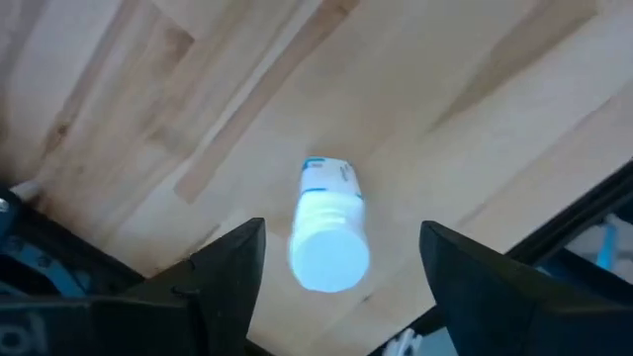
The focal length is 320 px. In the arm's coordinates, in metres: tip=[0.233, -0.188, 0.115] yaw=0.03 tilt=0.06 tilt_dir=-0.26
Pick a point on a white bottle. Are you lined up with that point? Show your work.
White bottle: at (328, 226)
Going straight down, the gripper lands at: (324, 146)
Offset right in the picture ≈ -0.004 m
Offset up in the picture ≈ -0.019 m
Picture right, in the arm's axes = (cos(yaw), sin(yaw)) = (cos(0.03), sin(0.03)) = (1.000, 0.030)
Picture up, in the arm's axes = (-sin(yaw), cos(yaw)) = (-0.030, 1.000)
Move = offset right · picture right + offset up · picture up = -0.004 · (1.000, 0.030) + (-0.019) · (-0.030, 1.000) = (-0.003, -0.019) m
Goal = tip + move = (0.233, -0.188) + (-0.003, -0.019) = (0.230, -0.207) m
Distance to move = √((-0.003)² + (-0.019)²) = 0.019 m
Lined up (within 0.02 m)? 0.019 < 0.02, so yes
